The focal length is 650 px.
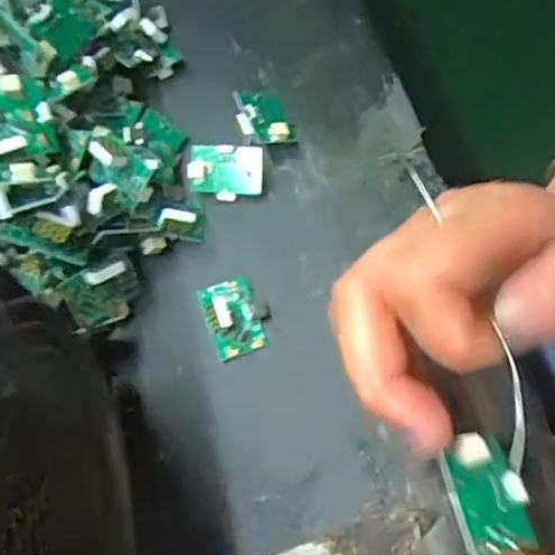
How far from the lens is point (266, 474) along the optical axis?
243 mm

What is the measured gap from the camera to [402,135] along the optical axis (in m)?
0.304

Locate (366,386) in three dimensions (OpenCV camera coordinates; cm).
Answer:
(2.4, 2.9, 17.1)

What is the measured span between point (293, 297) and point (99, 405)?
0.087 meters

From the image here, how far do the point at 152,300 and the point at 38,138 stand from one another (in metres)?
0.078

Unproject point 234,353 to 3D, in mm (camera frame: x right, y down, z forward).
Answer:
(-17, 30, 263)

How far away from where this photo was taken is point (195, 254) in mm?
285

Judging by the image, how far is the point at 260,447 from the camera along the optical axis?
247 millimetres

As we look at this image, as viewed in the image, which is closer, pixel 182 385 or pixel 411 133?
pixel 182 385

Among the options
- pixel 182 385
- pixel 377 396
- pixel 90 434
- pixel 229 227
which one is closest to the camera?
pixel 377 396

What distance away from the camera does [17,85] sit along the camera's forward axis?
0.268 metres

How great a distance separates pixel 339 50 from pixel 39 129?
0.490 feet

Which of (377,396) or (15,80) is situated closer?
(377,396)

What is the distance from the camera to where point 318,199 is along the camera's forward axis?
0.294 m

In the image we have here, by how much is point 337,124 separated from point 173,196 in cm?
8.5

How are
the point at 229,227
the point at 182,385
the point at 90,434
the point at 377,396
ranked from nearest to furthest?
1. the point at 377,396
2. the point at 90,434
3. the point at 182,385
4. the point at 229,227

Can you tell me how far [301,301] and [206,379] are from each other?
50 millimetres

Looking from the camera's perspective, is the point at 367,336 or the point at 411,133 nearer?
the point at 367,336

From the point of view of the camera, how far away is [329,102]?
316mm

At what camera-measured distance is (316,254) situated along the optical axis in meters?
0.281

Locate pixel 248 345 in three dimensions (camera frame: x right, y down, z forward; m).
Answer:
(-0.011, 0.027, 0.264)

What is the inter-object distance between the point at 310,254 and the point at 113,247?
0.081 m

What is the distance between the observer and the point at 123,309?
27.4cm
